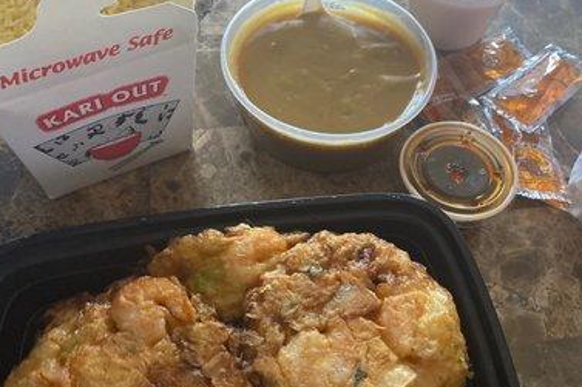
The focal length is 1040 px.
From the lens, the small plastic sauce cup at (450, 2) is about 0.598 m away.
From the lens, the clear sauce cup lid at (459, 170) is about 0.562 m away.
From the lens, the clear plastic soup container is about 0.528 m away.
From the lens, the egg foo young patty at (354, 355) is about 0.423 m away.
